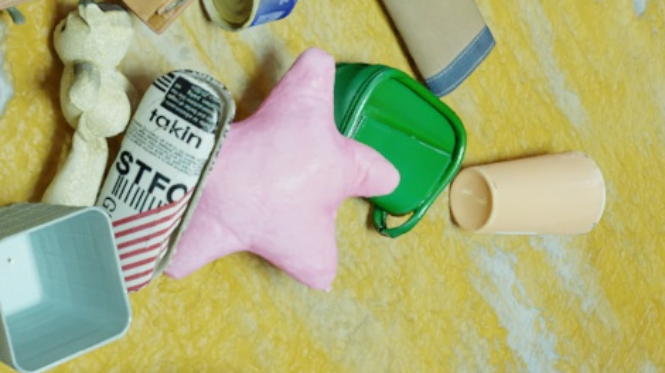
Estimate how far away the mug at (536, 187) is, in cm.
115.4
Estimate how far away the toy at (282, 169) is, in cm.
97.5
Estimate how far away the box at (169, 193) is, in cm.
92.6
